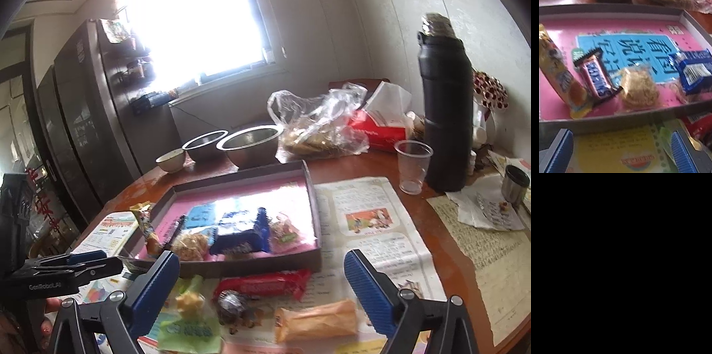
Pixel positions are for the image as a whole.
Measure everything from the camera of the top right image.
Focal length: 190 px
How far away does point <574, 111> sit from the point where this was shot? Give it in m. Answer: Somewhere near 0.193 m.
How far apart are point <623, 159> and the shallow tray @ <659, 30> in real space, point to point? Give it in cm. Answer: They're about 25.3 cm apart.
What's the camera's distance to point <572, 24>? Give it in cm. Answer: Maybe 31.0 cm.
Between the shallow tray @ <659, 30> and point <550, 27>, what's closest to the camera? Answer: That's point <550, 27>.
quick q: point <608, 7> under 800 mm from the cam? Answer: Yep.
